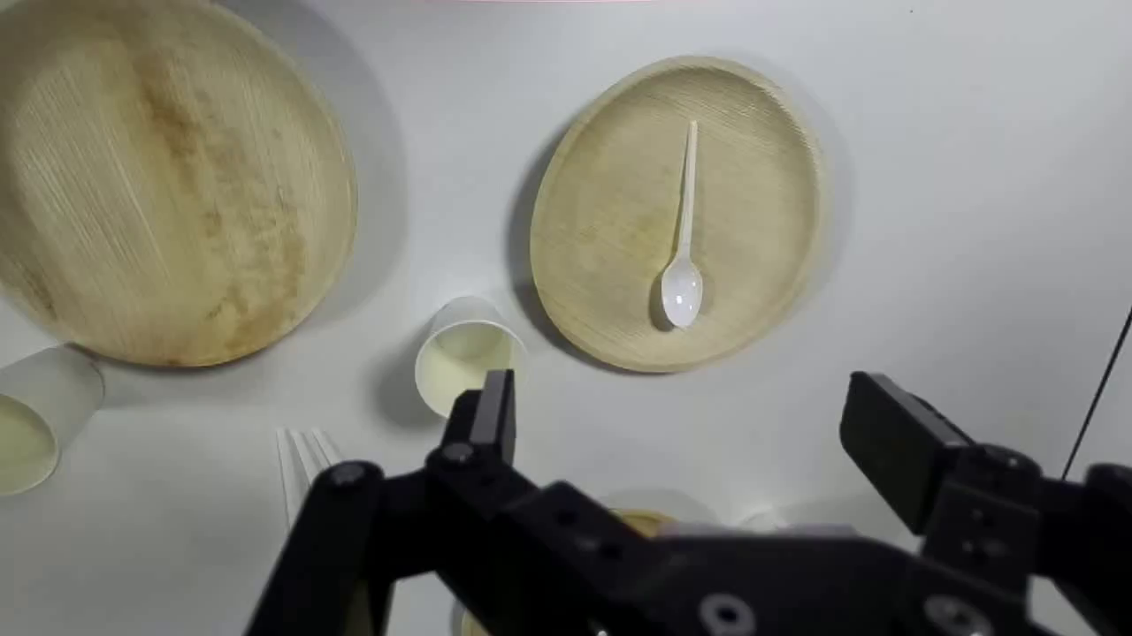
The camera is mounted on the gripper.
<question>Checking: how far is the pale tan plate from my camera right now? Roughly is fine.</question>
<answer>19 inches</answer>
<question>How wide should I open the fingers to get around the pale tan plate? Roughly is fine.</question>
<answer>10 inches</answer>
